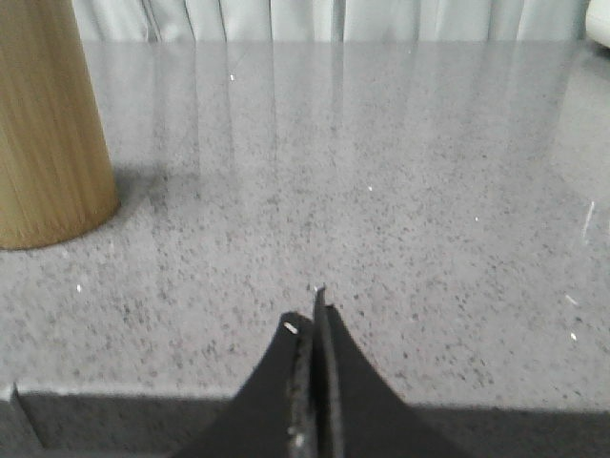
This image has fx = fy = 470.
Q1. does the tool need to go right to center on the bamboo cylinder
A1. No.

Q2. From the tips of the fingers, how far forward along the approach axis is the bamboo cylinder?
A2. Approx. 5 in.

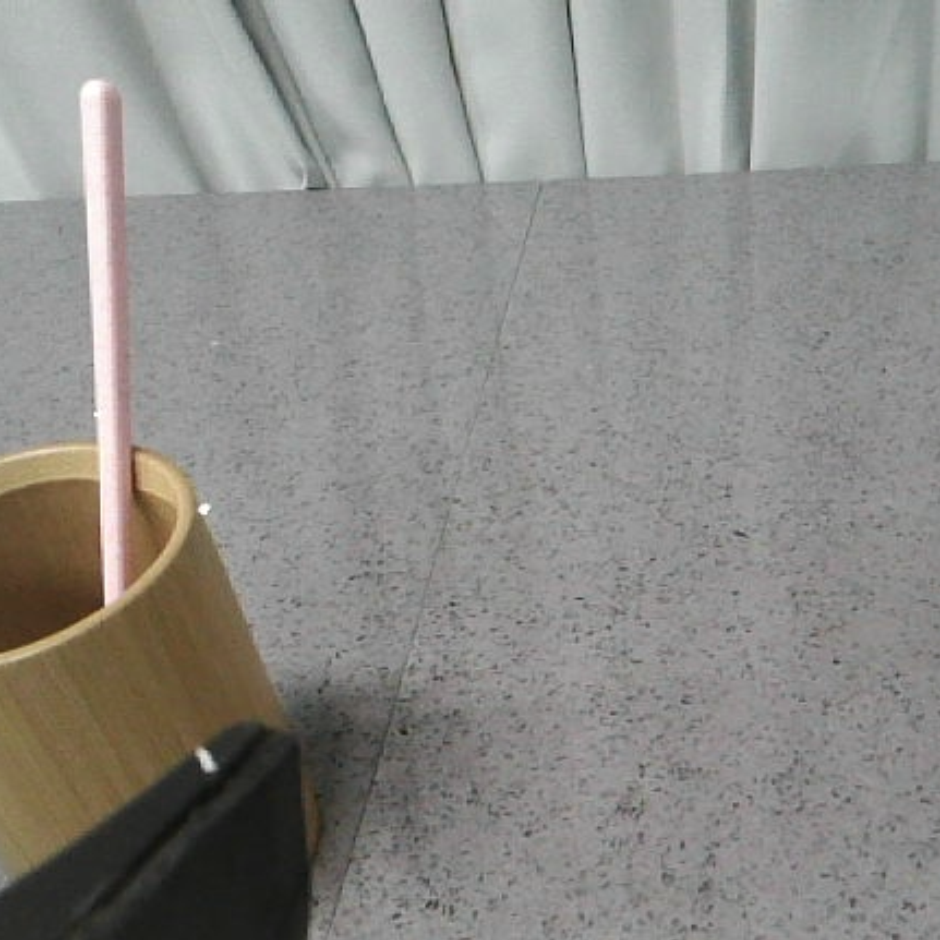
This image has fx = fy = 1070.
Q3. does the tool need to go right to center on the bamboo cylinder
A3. No.

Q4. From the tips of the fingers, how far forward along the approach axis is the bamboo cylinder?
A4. Approx. 4 in.

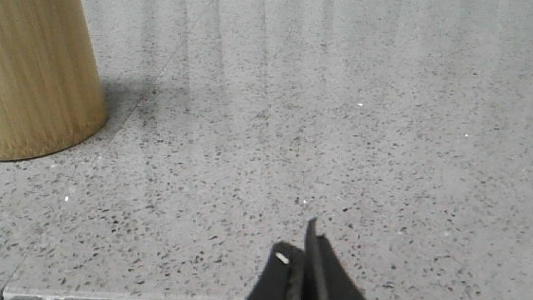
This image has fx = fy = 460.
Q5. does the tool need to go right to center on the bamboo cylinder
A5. No.

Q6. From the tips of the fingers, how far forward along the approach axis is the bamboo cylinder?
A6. Approx. 6 in.

